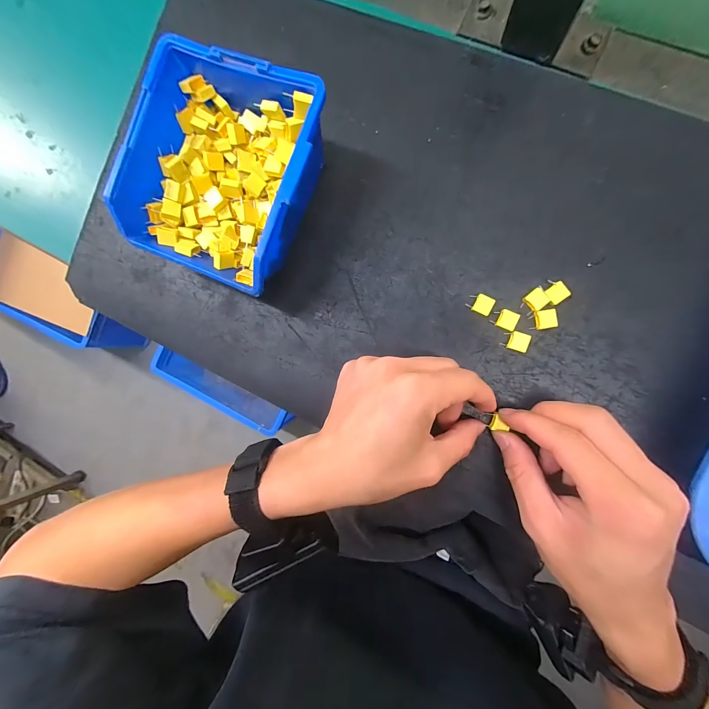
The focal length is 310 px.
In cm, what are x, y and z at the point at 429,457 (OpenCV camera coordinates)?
(4.6, 6.3, 18.6)

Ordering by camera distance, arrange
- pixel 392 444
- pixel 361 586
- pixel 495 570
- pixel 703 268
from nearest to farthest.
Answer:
pixel 392 444
pixel 703 268
pixel 361 586
pixel 495 570

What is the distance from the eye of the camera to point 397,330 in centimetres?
23.9

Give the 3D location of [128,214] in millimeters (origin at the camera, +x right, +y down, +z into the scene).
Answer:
(-159, -98, 215)

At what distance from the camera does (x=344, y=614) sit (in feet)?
0.895

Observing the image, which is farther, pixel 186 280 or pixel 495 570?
pixel 495 570

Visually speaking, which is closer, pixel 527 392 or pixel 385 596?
pixel 527 392

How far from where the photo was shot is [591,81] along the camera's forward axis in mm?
218

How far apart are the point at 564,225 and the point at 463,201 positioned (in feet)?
0.242

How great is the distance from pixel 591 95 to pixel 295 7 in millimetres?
245

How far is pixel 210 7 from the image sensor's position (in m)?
0.262

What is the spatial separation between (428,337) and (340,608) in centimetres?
25.6

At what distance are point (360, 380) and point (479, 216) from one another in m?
0.153

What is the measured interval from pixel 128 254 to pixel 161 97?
0.413 ft

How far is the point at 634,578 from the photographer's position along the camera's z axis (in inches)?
6.30

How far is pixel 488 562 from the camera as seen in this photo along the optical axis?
1.186 feet

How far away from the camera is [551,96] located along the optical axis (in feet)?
0.727

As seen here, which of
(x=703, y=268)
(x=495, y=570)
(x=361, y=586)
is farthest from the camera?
(x=495, y=570)

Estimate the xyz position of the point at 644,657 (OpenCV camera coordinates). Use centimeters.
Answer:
(16.6, 17.4, 17.5)

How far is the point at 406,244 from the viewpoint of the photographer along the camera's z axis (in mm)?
238

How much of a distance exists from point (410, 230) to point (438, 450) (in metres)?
0.164

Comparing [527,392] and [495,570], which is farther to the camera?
[495,570]

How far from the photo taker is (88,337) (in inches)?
35.01
